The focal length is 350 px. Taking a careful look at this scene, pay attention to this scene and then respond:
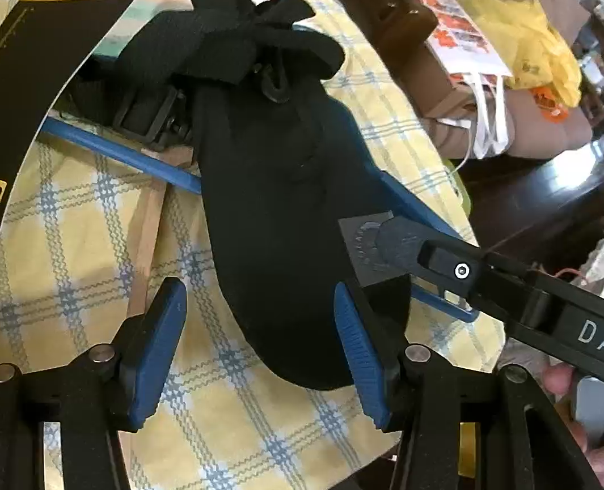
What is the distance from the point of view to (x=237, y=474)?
12.7cm

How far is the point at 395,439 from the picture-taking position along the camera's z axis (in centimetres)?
16.3

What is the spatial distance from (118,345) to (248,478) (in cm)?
9.5

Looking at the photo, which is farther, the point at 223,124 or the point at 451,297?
the point at 451,297

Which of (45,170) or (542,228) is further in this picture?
(542,228)

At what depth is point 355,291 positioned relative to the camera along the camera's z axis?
107 millimetres

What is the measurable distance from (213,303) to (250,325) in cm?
3.3

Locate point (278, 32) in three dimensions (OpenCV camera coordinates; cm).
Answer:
(-1.0, -11.0, 15.8)

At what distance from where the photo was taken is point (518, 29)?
0.744m

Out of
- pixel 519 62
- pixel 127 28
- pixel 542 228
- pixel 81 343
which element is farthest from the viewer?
pixel 542 228

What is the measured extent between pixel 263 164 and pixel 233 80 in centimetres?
4.7

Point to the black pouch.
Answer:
(280, 195)

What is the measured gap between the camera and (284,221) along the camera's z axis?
14.4cm

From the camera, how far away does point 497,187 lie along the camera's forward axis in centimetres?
150.2

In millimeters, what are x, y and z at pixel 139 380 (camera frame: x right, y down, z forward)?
(-35, 32, 69)

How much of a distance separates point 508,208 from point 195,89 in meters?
1.714

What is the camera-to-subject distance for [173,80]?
14.7 cm

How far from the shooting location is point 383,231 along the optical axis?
0.451 feet
